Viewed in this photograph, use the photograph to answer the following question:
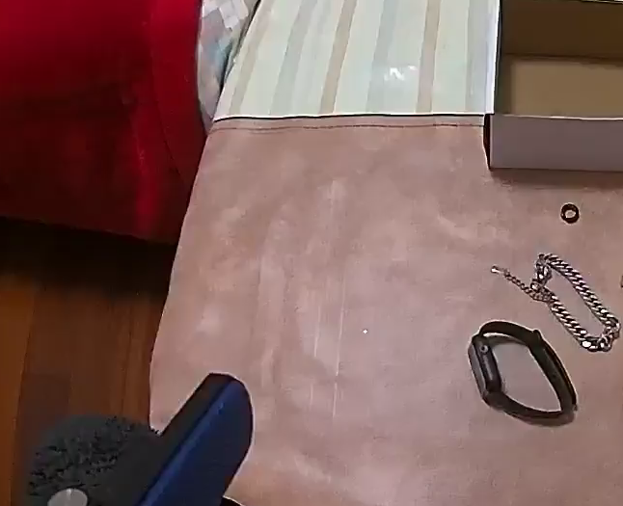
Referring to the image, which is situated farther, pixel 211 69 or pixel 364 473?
pixel 211 69

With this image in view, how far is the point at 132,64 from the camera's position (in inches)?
22.27

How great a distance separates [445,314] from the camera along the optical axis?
15.73 inches

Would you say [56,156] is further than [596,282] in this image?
Yes

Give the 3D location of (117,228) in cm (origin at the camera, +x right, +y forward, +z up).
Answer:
(-27.7, 80.2, 2.8)

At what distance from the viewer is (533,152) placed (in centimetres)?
40.6

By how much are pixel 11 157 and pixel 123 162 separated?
194mm

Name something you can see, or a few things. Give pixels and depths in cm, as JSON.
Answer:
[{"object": "table", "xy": [313, 283], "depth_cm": 43.6}]

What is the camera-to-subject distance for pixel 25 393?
1.003m

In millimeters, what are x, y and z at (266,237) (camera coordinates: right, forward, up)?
(-35, 462, 12)

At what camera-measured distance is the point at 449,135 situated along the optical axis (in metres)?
0.455

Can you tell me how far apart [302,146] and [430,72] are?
5.02 inches

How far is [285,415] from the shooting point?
403 millimetres

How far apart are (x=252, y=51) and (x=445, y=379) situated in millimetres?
354

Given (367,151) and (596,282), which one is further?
(367,151)

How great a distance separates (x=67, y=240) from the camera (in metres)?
1.106

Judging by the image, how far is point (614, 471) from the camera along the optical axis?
0.326 metres

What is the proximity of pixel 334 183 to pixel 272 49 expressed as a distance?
0.168 metres
